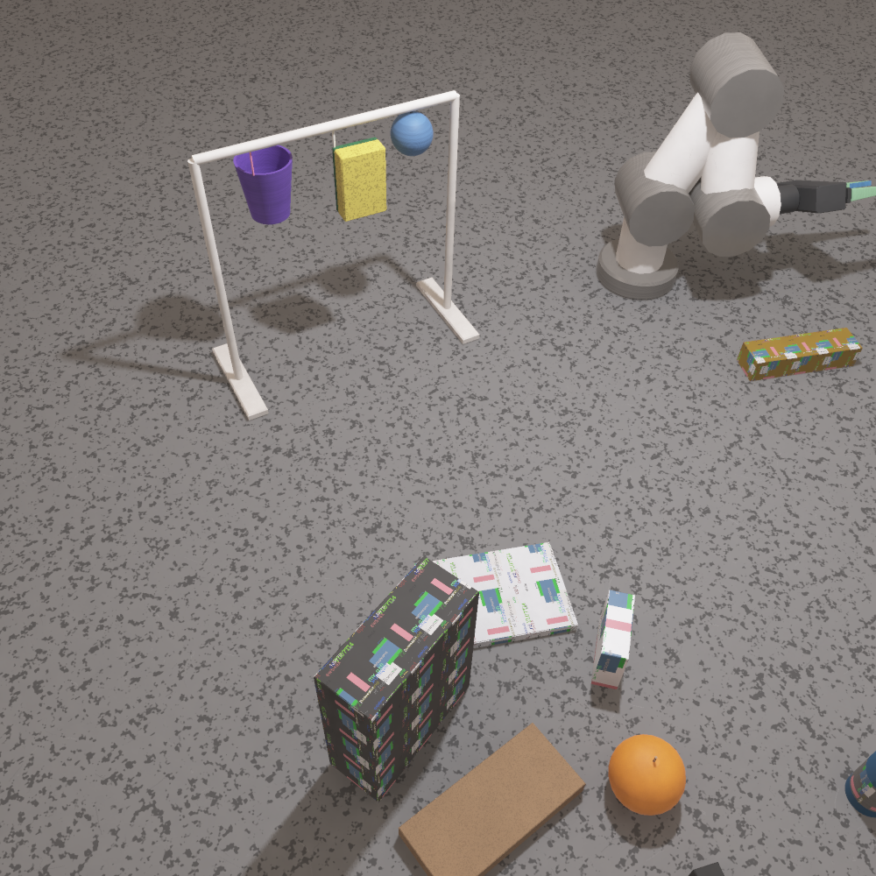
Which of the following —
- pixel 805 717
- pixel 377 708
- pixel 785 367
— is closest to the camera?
pixel 377 708

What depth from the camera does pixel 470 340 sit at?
54.60 inches

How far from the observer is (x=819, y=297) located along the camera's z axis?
148.1cm

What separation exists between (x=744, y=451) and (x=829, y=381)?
21.9 cm

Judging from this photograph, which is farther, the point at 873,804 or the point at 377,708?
the point at 873,804

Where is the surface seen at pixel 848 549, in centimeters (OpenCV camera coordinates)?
(53.5, 14.6, 114.5)

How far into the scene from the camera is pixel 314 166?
67.42 inches

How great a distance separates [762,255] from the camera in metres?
1.555

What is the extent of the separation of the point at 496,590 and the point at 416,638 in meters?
0.276

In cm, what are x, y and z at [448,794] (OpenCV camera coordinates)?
(1.0, 36.8, 90.6)

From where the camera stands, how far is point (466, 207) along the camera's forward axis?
163.2cm

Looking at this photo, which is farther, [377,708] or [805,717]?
[805,717]

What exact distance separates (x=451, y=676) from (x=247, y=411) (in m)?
0.536

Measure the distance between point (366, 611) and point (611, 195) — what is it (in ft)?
3.246

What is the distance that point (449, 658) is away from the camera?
87.9cm

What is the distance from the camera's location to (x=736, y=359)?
137.7cm

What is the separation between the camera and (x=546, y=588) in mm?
1082
